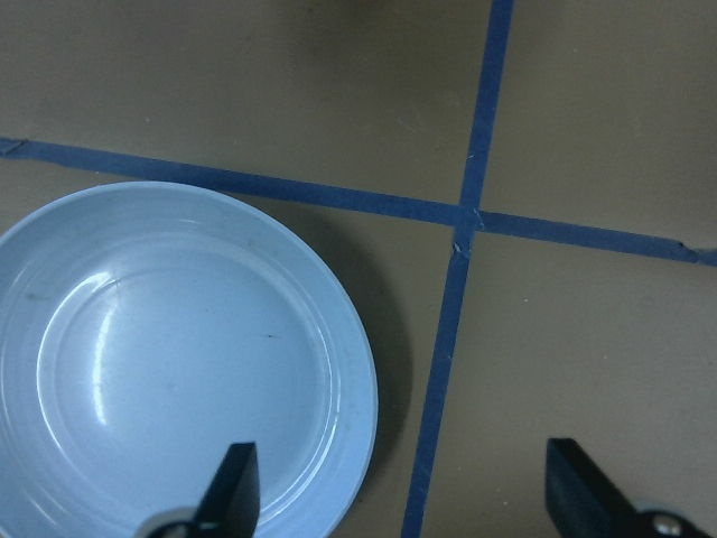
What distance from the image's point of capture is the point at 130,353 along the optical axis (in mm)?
251

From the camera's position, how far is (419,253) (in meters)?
0.250

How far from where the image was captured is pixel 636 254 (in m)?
0.249

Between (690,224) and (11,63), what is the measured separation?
0.328 meters

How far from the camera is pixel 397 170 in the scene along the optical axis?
24.5cm

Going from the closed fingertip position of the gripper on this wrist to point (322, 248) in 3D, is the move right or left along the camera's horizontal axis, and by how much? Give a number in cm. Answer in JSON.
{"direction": "left", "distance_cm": 3.0}

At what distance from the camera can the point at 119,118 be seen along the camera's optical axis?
24.3cm

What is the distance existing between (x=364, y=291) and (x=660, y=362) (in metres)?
0.150

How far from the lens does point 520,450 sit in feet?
0.854

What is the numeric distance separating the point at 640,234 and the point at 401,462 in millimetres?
161

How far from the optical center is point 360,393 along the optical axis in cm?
24.2

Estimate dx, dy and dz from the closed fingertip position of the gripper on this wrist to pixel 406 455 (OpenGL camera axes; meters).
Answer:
(0.011, -0.035, -0.101)

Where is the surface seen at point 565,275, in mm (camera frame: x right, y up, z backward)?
(99, -2, -251)

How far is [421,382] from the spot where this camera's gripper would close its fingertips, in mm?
98

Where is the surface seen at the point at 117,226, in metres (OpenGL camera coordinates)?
(-0.111, 0.020, -0.237)

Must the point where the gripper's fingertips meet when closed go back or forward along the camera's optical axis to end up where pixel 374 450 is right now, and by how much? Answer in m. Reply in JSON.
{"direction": "forward", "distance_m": 0.101}

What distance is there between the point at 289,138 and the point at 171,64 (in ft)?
0.208

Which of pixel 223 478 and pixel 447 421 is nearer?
pixel 223 478

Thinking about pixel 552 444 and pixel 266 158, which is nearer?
pixel 552 444

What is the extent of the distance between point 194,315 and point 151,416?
55 mm

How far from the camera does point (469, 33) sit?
23.8cm

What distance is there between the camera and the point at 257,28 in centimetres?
23.8

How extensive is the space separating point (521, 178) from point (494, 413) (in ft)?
0.378

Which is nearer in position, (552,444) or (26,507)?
(552,444)

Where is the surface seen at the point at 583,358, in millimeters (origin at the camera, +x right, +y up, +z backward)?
(110, -43, -255)
